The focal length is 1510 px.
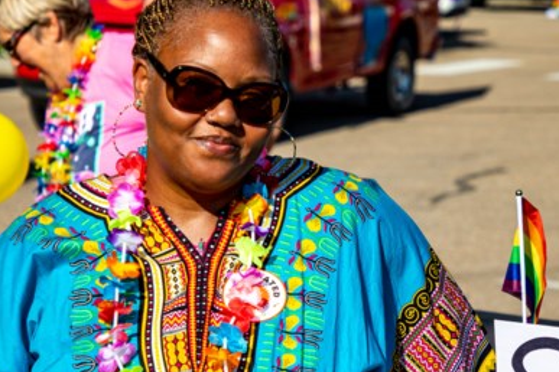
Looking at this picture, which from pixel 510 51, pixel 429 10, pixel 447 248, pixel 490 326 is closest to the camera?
pixel 490 326

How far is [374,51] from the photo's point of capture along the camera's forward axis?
14.3 metres

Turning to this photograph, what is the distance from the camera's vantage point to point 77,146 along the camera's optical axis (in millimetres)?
4379

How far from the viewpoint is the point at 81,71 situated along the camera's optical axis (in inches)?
175

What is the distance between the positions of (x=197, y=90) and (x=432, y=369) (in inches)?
21.3

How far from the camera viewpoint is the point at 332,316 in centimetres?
213

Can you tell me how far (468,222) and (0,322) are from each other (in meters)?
7.58

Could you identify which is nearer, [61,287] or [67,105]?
[61,287]

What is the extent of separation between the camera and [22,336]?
210cm

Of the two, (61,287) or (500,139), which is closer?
(61,287)

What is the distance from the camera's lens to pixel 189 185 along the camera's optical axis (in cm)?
218

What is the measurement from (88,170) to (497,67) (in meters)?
15.6

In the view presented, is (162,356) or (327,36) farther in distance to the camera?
(327,36)

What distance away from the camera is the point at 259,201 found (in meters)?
2.21

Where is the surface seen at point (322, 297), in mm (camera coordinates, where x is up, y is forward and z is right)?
(-159, 2132, 61)

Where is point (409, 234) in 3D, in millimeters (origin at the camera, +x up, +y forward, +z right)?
(-73, 2269, 196)

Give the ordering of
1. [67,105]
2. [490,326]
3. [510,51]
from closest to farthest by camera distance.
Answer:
[490,326], [67,105], [510,51]

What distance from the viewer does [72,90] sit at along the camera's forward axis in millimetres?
4464

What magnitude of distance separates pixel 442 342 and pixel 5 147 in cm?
199

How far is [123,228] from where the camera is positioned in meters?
2.16

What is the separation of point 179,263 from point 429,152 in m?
10.3

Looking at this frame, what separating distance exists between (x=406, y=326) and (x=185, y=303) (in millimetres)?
330

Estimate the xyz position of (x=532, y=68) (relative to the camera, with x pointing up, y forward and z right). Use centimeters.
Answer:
(151, 1924, 324)
